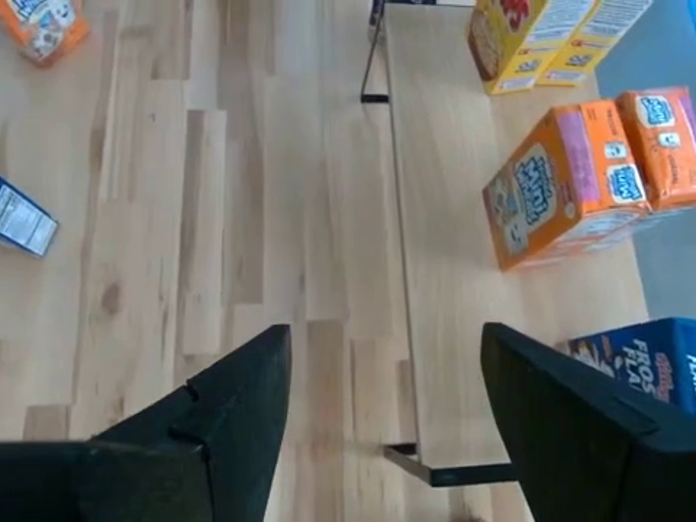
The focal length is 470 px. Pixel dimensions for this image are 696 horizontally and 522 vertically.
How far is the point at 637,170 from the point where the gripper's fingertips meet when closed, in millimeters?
246

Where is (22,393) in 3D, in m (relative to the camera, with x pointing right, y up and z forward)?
(-0.309, -0.126, 0.442)

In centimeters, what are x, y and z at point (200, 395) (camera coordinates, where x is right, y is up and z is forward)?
(-2.2, -2.0, 7.1)

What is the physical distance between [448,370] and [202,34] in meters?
0.49

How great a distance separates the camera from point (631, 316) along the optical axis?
372 millimetres

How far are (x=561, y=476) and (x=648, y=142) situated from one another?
0.27 meters

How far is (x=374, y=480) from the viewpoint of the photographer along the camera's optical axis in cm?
45.6

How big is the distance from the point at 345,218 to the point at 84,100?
32.7 centimetres

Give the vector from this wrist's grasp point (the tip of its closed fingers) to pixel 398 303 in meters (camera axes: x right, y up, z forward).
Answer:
(0.043, -0.027, 0.399)

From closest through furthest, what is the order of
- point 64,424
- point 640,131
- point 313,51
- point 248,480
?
point 248,480 < point 640,131 < point 64,424 < point 313,51

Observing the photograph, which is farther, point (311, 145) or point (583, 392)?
point (311, 145)

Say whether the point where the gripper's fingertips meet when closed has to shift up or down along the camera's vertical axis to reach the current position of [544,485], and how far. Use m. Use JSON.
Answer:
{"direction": "down", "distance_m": 0.019}

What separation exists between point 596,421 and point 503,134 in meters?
0.38

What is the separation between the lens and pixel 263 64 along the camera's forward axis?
57.3cm

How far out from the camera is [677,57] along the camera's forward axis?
1791 millimetres

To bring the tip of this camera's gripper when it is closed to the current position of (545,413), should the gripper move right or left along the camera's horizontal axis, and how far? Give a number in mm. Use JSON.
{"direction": "right", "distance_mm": 22}

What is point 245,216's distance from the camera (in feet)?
1.69

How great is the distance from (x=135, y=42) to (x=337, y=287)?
0.38 m

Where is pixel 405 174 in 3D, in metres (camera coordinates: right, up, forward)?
(0.047, 0.071, 0.387)

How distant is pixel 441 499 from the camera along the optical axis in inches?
18.03

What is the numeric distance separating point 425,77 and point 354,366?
0.29 metres

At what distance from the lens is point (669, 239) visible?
1555mm

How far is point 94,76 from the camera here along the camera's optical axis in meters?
0.54

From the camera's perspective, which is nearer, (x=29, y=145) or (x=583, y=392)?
(x=583, y=392)

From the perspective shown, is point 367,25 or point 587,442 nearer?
point 587,442

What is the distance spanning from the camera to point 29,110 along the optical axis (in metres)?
0.52

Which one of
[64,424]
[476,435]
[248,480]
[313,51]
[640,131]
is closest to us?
[248,480]
